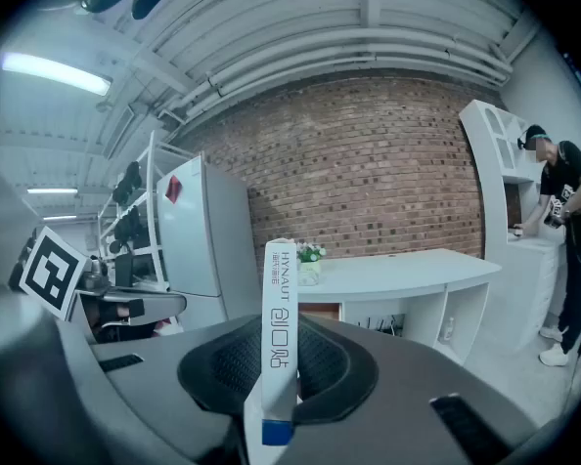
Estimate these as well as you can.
Operator: Find the box. Give the pixel, then the depth in m. It may not be in the frame, in which case answer not visible.
Robot: (279, 312), 0.087 m
